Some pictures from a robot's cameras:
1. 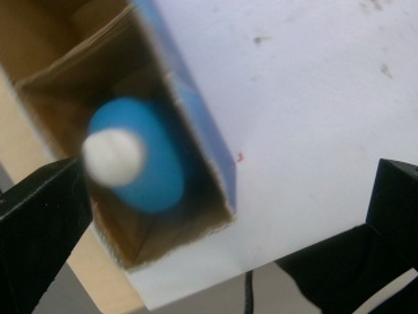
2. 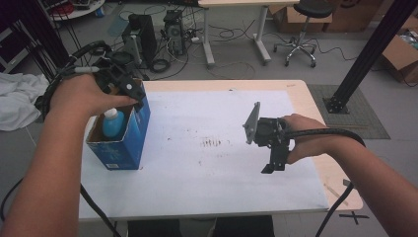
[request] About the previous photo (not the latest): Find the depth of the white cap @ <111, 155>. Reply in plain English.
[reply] 0.153 meters from the camera.
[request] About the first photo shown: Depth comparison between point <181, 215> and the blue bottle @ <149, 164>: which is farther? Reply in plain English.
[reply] Point <181, 215> is deeper.
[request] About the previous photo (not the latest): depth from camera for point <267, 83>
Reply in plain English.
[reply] Maybe 0.328 meters.
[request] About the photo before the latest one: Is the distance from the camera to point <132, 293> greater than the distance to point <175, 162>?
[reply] Yes
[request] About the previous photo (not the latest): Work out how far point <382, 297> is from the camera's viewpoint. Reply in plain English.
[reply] That's 0.442 meters.
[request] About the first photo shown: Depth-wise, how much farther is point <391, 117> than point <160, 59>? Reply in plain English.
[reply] I'd say 0.154 meters.
